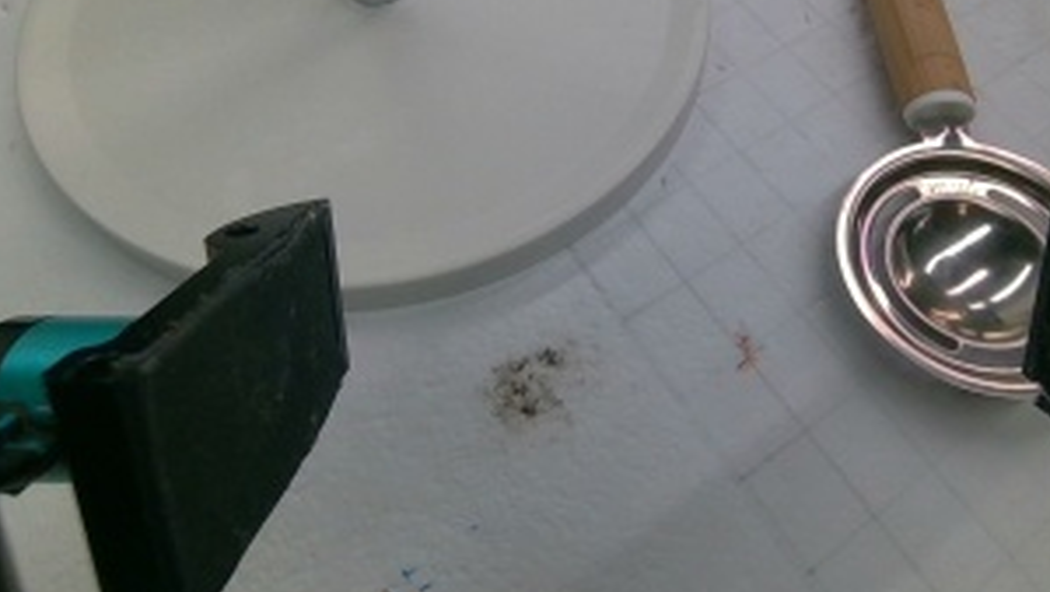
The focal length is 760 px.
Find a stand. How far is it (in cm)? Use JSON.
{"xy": [376, 40], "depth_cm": 22.9}
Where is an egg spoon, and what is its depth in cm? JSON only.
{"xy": [950, 250], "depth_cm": 20.2}
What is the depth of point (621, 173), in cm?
21.0
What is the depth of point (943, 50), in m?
0.224
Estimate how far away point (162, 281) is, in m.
0.198
